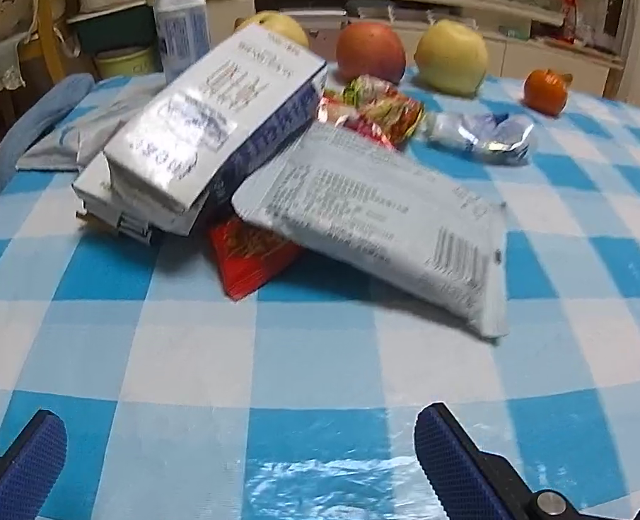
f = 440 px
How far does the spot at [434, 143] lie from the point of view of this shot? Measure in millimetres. ~333 millimetres
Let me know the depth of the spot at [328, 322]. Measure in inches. ~7.8 inches
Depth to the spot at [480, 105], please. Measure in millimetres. ~408 millimetres
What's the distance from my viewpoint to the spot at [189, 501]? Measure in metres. ~0.130 metres
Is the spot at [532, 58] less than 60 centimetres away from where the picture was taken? No
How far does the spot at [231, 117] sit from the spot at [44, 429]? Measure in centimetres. ~17.0 centimetres
